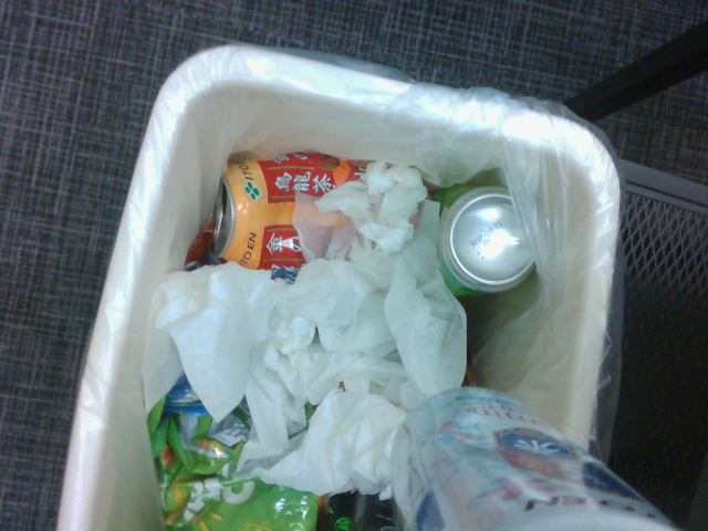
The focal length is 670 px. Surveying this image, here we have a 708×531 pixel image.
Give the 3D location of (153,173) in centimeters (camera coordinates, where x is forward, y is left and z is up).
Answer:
(29.7, 8.9, 3.8)

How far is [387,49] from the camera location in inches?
26.30

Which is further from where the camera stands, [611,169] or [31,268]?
[31,268]

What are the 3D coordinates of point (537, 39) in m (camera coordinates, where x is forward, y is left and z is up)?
(0.683, -0.184, 0.222)

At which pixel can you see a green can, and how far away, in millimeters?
(487, 237), 342 millimeters

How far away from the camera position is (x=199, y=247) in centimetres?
40.8

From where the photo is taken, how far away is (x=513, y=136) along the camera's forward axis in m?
0.305

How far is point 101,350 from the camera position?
299 millimetres

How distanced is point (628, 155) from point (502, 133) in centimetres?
45.4

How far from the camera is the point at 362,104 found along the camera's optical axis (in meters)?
0.295

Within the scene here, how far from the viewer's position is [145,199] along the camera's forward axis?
30.0cm

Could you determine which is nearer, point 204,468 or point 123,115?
point 204,468

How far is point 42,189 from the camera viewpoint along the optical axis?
64.0 cm

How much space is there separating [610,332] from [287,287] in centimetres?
17.1

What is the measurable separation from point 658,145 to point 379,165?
1.438 ft

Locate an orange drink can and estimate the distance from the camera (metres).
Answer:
[278,211], 0.396 metres

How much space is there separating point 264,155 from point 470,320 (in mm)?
164

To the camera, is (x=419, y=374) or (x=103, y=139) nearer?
(x=419, y=374)

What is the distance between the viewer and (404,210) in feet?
1.280
